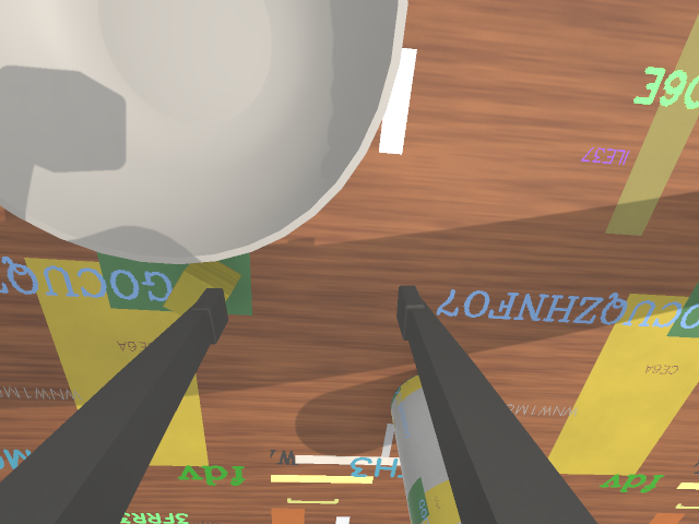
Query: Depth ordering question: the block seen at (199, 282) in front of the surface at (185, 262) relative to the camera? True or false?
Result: False
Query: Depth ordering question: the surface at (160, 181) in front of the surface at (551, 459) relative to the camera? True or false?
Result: True
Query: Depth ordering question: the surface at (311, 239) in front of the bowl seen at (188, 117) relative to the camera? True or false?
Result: False
